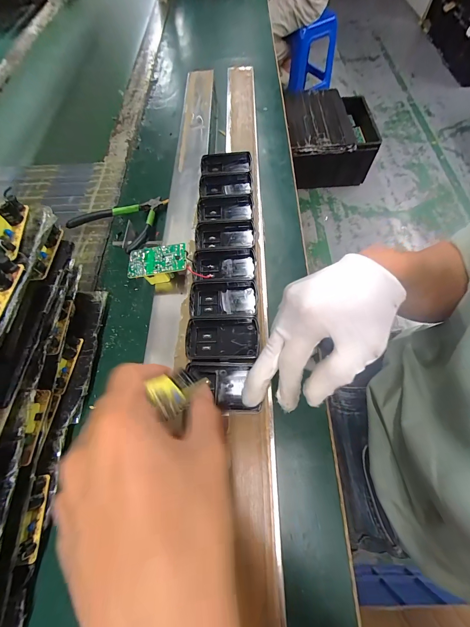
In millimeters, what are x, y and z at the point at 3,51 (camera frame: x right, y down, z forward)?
(-610, -690, 694)

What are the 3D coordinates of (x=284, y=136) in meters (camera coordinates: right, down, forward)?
(0.092, -0.327, 0.486)

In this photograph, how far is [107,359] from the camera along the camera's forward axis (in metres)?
0.32

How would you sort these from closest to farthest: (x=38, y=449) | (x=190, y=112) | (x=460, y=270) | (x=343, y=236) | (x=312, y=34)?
(x=38, y=449) < (x=460, y=270) < (x=190, y=112) < (x=343, y=236) < (x=312, y=34)

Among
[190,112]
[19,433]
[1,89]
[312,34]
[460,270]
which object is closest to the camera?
[19,433]

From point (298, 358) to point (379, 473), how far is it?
0.825 ft

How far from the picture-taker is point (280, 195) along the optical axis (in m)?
0.42

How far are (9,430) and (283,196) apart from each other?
43.3 cm

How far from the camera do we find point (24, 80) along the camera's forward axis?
61.6cm

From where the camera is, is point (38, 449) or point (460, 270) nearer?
point (38, 449)

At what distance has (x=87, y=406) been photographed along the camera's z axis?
28.8cm

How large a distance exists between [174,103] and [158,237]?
14.08 inches

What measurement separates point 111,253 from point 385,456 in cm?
46.1

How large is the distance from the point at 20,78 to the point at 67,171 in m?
0.41

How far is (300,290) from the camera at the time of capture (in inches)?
8.19

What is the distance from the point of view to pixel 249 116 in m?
0.43

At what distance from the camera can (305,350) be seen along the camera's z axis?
20.2cm

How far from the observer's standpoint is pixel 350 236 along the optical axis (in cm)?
131.9

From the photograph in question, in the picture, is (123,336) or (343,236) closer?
(123,336)

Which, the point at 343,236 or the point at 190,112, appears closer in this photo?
the point at 190,112

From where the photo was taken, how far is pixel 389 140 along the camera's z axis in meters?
1.60

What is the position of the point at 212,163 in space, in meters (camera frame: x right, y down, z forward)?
(-0.032, -0.216, 0.379)

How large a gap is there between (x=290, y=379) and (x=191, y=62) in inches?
33.39
